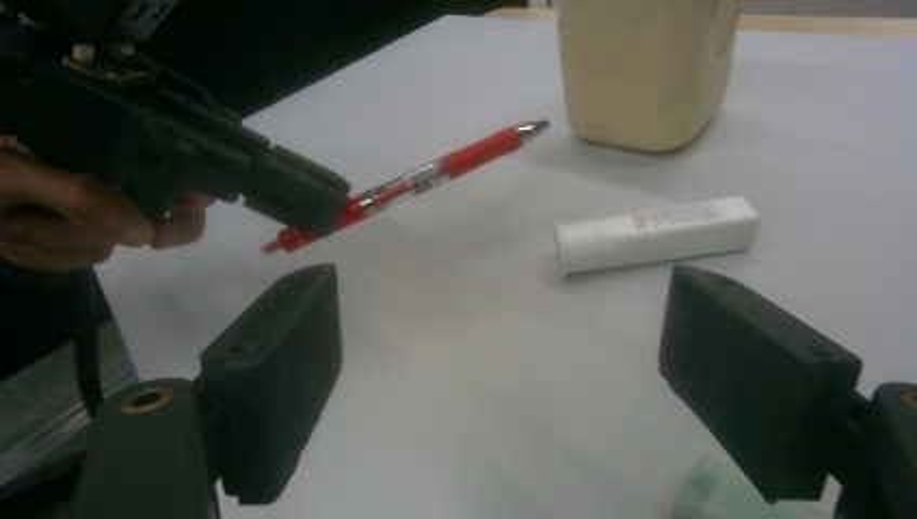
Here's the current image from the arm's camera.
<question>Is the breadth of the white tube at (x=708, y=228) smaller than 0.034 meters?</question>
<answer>yes</answer>
